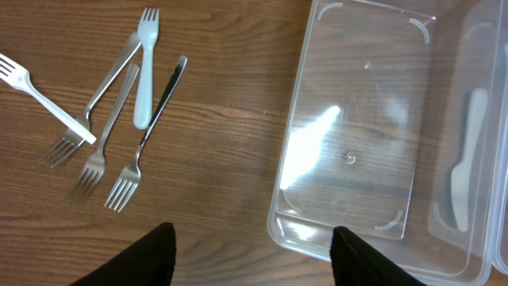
Can you tell which is nearer the fingertips, the white plastic fork @ x=14, y=74 or the white plastic utensil @ x=461, y=171? white plastic utensil
How far away from the fingertips is the metal fork @ x=128, y=182, in inches? Round it. Leave out the unit. 10
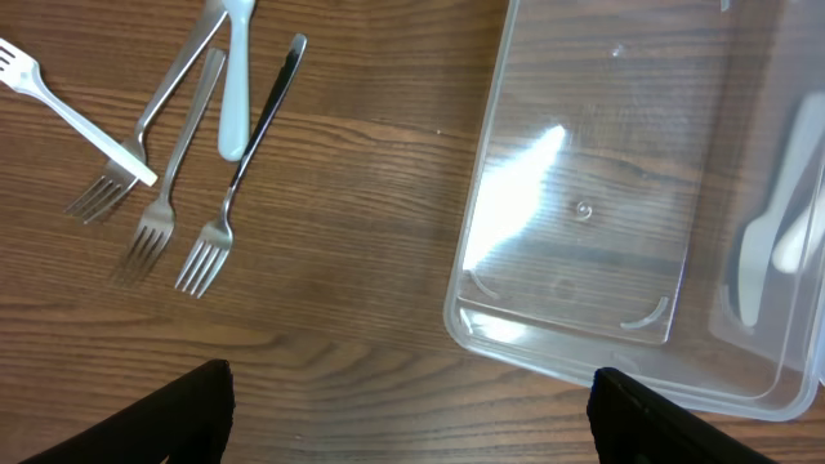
How far away from the fingertips is the white plastic utensil @ x=233, y=130, in inches? Round it. Leave out the unit. 10
